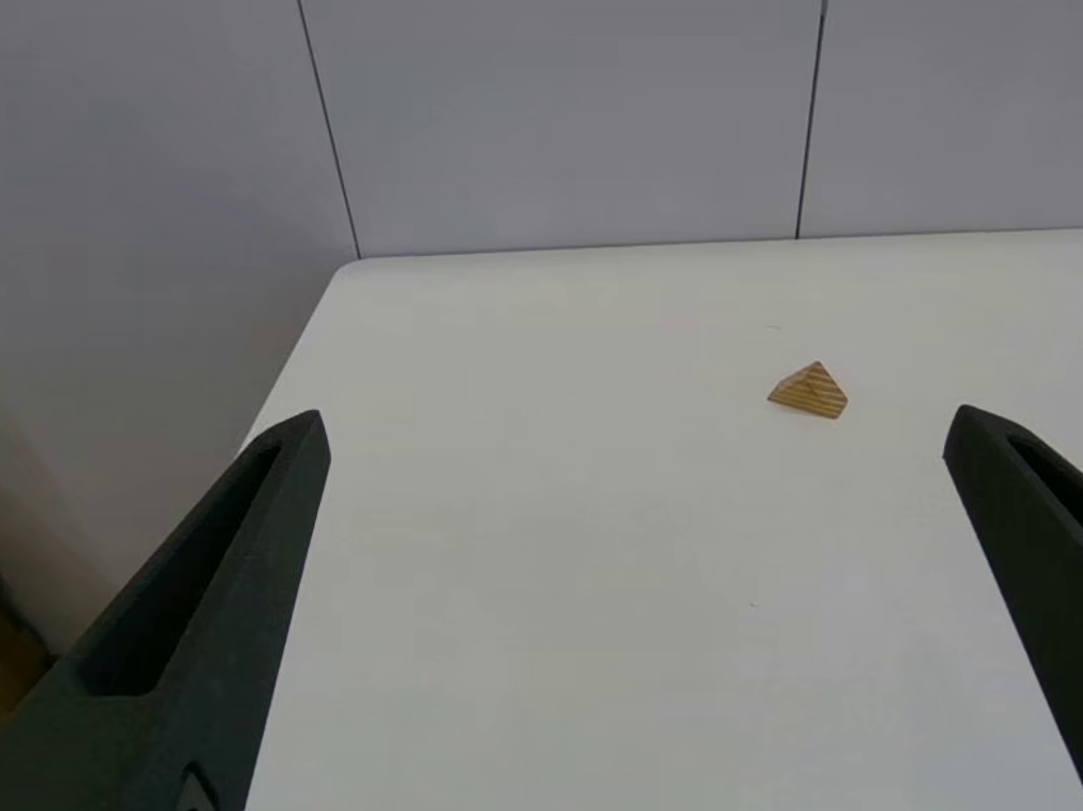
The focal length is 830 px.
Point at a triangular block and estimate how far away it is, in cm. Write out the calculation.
Position in the image: (807, 390)
Endpoints: (784, 378), (847, 396)
Apparent span = √((847 − 784)² + (396 − 378)²) = 66 px
Physical span ≈ 4.2 cm
Depth = focal length × physical span / apparent span = 830 × 4.2 / 66 = 52.8 cm
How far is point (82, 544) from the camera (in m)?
0.970
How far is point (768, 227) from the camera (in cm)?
72.1
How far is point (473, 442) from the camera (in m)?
0.525
